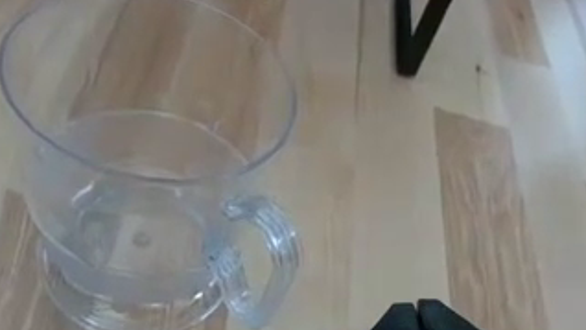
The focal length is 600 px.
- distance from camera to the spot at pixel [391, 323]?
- 90 mm.
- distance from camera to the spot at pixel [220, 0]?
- 338 mm.
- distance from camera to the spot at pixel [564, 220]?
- 290 mm.
